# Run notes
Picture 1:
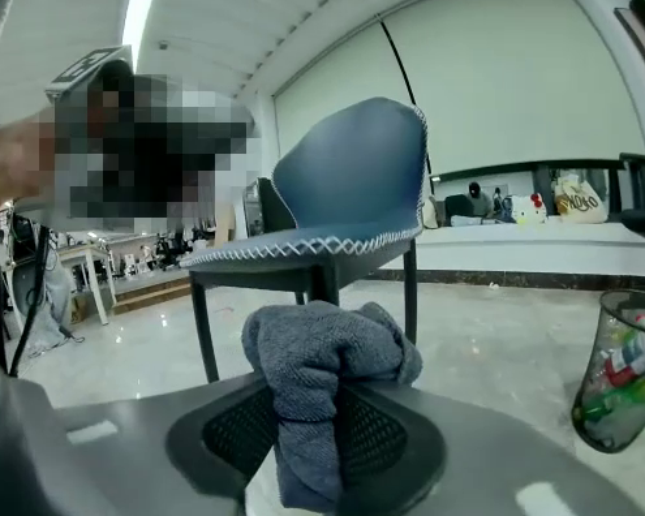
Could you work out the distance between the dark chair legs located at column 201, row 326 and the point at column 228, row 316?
about 91.3 centimeters
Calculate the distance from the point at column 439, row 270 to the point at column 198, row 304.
about 144.4 centimeters
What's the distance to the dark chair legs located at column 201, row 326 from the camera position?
about 38.0 centimeters
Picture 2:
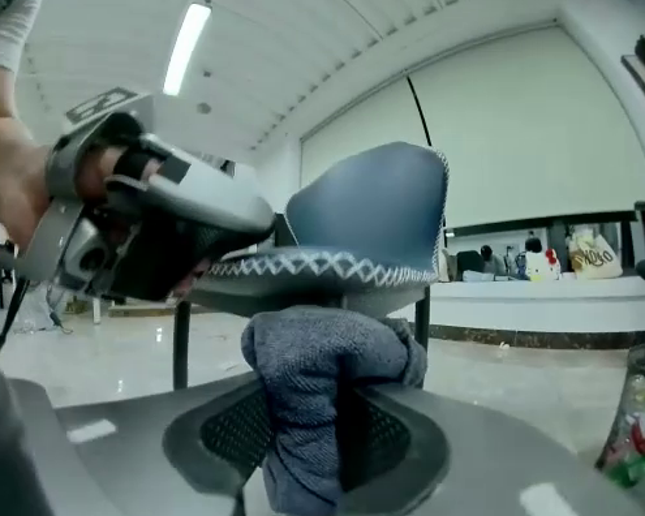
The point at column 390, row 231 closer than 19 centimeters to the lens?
no
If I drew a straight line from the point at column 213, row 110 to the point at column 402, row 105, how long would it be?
about 259.3 centimeters
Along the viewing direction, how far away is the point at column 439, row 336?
about 118.2 centimeters
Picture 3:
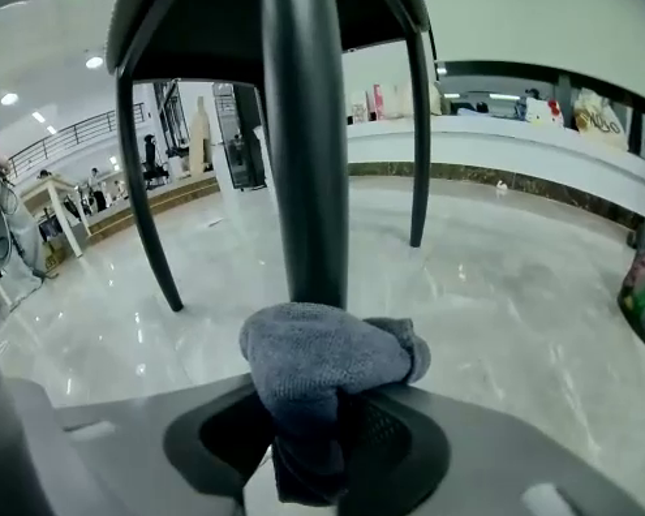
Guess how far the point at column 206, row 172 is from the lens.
about 263.8 centimeters
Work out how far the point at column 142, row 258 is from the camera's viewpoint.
about 58.6 centimeters
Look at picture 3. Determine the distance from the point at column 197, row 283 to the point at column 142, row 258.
about 46.6 centimeters
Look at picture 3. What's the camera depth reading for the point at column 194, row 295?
about 33.6 centimeters
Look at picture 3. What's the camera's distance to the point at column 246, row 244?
about 51.9 centimeters
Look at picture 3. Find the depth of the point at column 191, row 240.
about 65.0 centimeters
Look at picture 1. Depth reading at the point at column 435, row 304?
about 96.8 centimeters
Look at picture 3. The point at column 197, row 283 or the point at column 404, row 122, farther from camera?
the point at column 404, row 122
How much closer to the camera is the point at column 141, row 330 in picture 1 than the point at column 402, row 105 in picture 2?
69.7 centimeters
